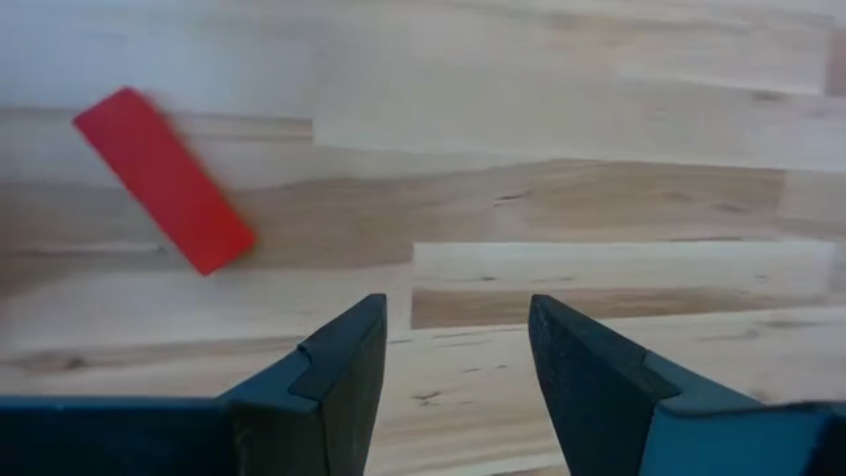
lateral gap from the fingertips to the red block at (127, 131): left: 12.4 cm
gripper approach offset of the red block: 6.8 cm
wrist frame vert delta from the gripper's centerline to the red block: up: 4.0 cm
